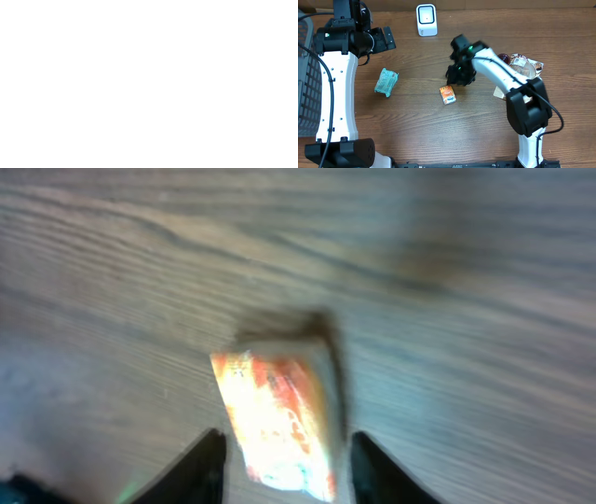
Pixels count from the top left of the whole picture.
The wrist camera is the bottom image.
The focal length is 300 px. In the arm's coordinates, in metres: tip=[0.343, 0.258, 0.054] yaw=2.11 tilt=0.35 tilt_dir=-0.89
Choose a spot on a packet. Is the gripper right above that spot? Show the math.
Packet: at (280, 415)
Going straight down, the gripper lands at: (330, 369)
Error right in the picture ≈ -0.016 m
Error up in the picture ≈ -0.015 m
Picture right, in the arm's axes = (cos(yaw), sin(yaw)) = (cos(2.11), sin(2.11)) = (-0.513, 0.858)
Picture up, in the arm's axes = (-sin(yaw), cos(yaw)) = (-0.858, -0.513)
Move = error right × picture right + error up × picture up = -0.016 × (-0.513, 0.858) + (-0.015) × (-0.858, -0.513) = (0.021, -0.006) m
New position = tip + move = (0.343, 0.258) + (0.021, -0.006) = (0.364, 0.252) m
Length of the move = √(0.021² + (-0.006)²) = 0.022 m
Lined up (within 0.02 m)? 0.022 ≥ 0.02, so no
